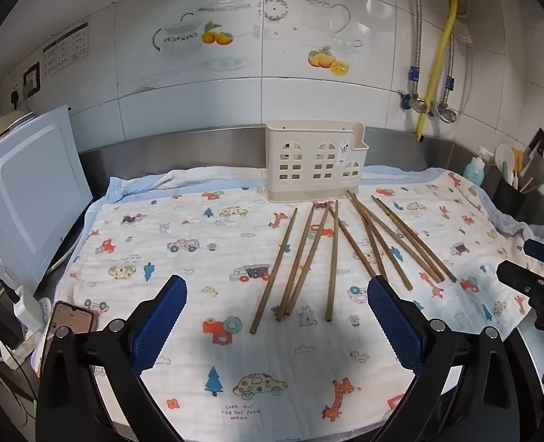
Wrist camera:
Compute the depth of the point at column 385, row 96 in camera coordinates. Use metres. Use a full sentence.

The camera sees the point at column 385, row 96 at a depth of 0.46 m.

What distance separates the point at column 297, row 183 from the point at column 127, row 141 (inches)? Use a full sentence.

The straight-line distance between the point at column 297, row 183 and the point at column 127, row 141 is 16 in.

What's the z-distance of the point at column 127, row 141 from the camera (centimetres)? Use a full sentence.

The point at column 127, row 141 is at a depth of 42 cm.

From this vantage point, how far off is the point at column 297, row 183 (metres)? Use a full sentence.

Measured from the camera, the point at column 297, row 183 is 0.40 m away.

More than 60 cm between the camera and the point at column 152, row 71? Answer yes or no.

No.

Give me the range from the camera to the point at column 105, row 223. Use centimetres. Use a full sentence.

The point at column 105, row 223 has a depth from the camera of 36 cm.

